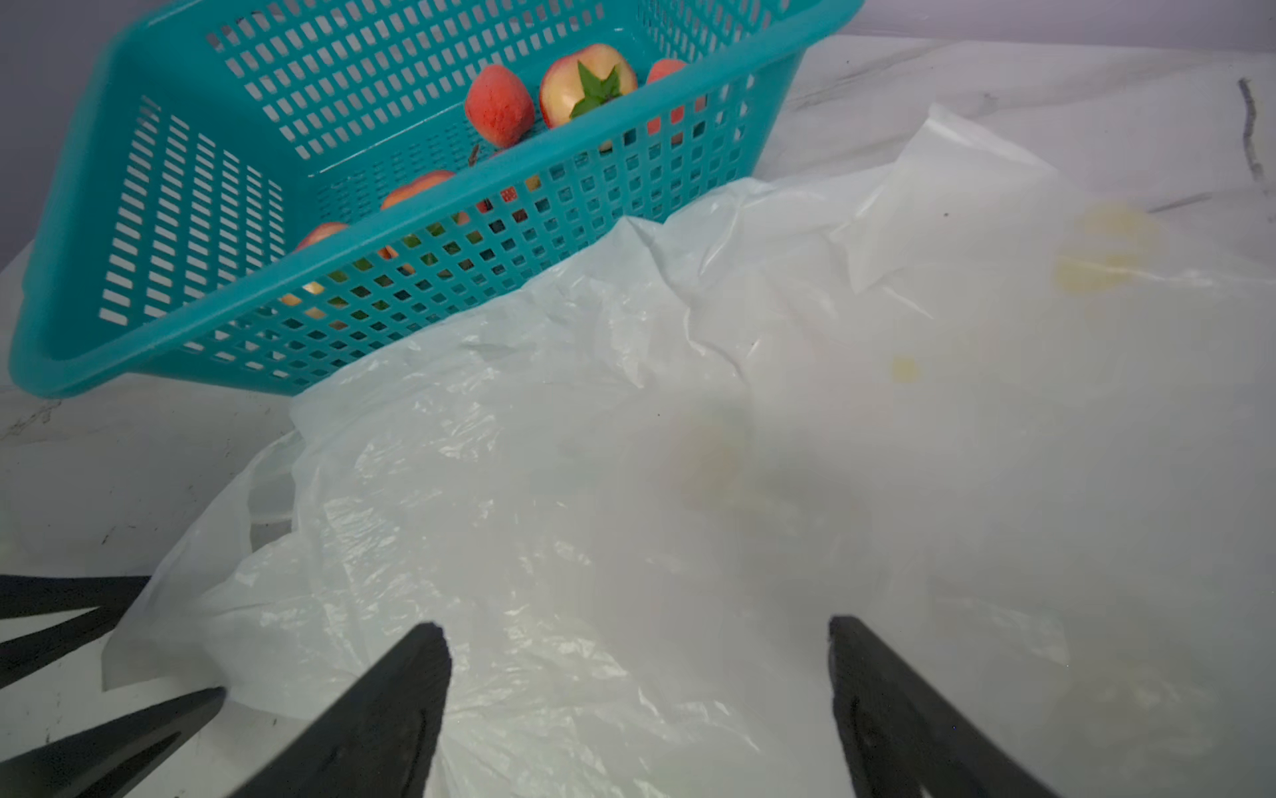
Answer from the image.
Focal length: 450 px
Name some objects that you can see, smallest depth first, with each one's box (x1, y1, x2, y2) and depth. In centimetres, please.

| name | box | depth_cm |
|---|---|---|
| white plastic bag | [104, 110, 1276, 798] | 19.3 |
| peach fruit | [540, 44, 637, 128] | 26.3 |
| teal plastic basket | [10, 0, 862, 397] | 31.3 |

